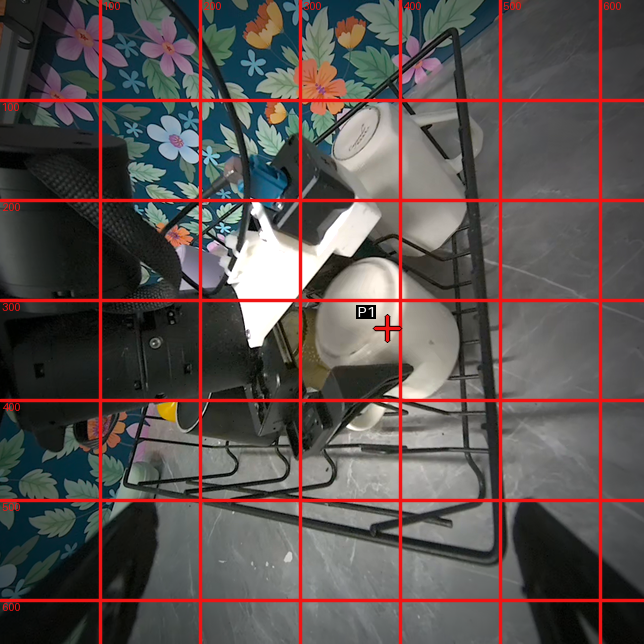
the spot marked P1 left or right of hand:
Right.
